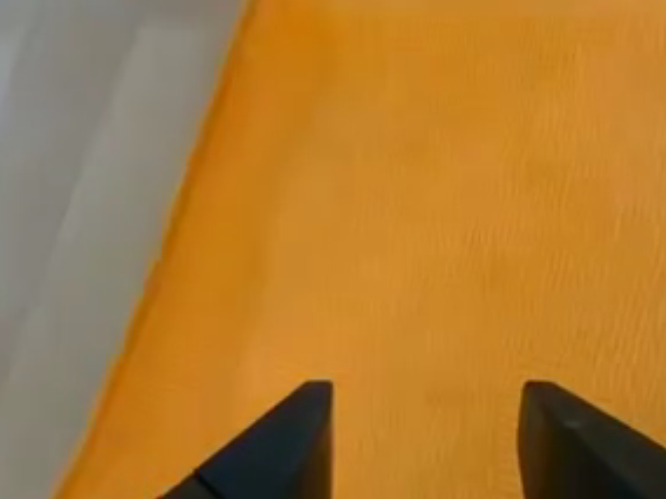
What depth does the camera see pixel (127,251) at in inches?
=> 8.0 inches.
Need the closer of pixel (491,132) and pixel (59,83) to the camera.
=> Pixel (491,132).
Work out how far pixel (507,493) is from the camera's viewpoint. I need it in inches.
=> 5.6 inches.
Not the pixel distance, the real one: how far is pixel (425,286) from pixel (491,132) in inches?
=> 1.5 inches.
